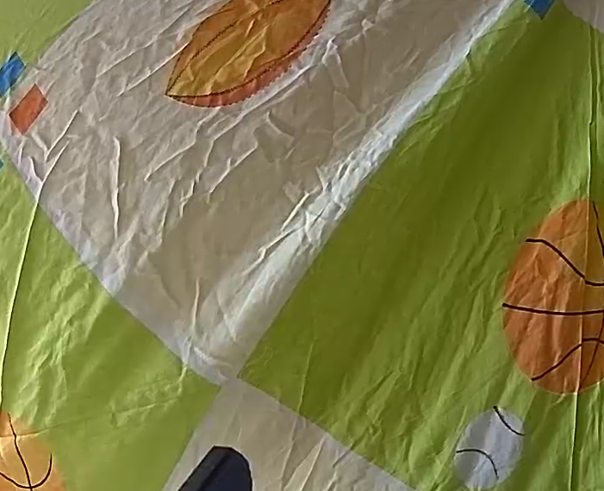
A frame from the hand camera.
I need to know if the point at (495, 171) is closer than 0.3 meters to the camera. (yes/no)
no
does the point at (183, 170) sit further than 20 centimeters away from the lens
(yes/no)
yes
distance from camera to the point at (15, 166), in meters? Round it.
Maybe 0.46 meters.
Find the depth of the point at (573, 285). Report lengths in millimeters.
I'd estimate 399 millimeters.
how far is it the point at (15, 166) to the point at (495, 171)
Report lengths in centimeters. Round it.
About 45 centimeters apart.
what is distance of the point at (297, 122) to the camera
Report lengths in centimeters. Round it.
Approximately 44 centimeters.
